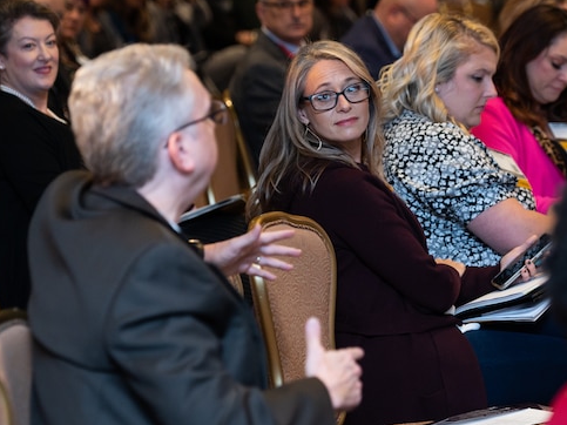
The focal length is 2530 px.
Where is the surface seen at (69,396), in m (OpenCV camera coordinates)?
(-0.32, 0.28, 3.82)

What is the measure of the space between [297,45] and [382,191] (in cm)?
557

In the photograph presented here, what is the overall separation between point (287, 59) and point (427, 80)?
3858 millimetres

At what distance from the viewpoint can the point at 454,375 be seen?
6.15 meters

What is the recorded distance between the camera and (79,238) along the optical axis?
12.6 ft

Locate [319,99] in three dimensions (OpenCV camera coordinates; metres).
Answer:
(0.09, -0.29, 6.44)

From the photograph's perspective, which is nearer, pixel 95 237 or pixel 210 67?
pixel 95 237

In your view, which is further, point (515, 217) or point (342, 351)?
point (515, 217)

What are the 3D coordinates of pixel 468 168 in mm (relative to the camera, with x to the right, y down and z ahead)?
(508, -121, 6923)

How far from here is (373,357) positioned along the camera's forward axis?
19.8 feet

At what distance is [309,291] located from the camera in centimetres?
584

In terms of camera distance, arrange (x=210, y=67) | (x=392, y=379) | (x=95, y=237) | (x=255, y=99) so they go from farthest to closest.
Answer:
(x=210, y=67) → (x=255, y=99) → (x=392, y=379) → (x=95, y=237)

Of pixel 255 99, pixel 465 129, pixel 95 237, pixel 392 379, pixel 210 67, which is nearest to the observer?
pixel 95 237

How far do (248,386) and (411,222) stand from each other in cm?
244

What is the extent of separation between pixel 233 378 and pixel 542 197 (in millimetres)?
4517

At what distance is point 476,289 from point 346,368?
2730mm

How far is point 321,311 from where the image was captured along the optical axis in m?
5.89

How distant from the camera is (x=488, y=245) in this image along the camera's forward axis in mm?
7129

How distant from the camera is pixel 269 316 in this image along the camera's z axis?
5730mm

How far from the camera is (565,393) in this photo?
3.09 metres

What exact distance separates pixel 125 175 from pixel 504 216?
3.12 m

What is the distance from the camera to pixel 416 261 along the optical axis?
19.8ft

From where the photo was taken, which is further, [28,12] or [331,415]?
[28,12]
